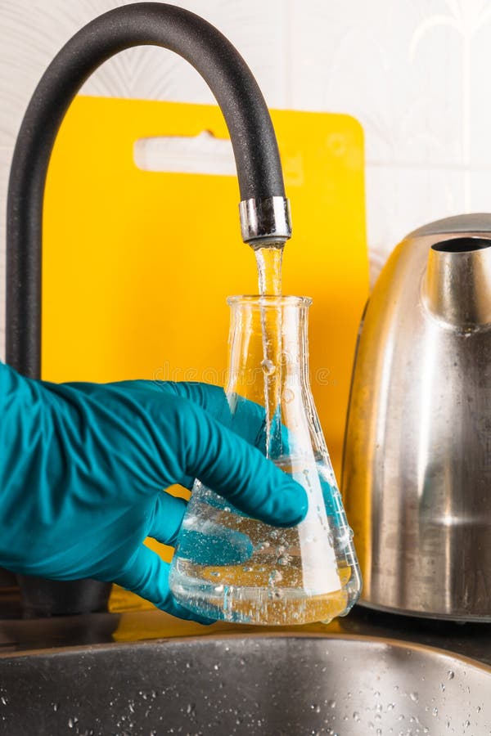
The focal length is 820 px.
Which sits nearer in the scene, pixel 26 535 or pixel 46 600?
pixel 26 535

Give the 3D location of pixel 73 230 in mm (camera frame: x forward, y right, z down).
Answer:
(681, -143, -114)

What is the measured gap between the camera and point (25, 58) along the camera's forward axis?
69 cm

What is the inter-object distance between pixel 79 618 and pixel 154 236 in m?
0.31

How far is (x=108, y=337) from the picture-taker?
2.26 feet

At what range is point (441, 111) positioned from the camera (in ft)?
2.70

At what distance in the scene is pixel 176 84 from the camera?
726mm

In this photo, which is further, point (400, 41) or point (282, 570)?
point (400, 41)

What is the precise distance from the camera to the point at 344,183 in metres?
0.75

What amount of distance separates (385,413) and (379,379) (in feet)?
0.08

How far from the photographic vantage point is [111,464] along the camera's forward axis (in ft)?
1.12

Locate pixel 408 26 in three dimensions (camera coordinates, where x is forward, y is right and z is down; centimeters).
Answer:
(81, 16, -34)

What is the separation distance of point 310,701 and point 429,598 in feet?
0.34

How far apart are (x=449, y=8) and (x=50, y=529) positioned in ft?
2.30

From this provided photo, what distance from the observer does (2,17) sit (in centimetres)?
68

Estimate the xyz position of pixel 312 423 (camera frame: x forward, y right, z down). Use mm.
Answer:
(396, 32, 27)

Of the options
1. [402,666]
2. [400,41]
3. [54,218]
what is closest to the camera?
[402,666]

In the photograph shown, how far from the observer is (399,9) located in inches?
31.6

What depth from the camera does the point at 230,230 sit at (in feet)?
2.33

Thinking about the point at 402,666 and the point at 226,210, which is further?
the point at 226,210

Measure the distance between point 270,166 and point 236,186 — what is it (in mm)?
358

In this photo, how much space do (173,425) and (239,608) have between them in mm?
80

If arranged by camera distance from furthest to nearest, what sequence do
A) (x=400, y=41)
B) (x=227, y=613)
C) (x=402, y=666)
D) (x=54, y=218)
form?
(x=400, y=41) → (x=54, y=218) → (x=402, y=666) → (x=227, y=613)
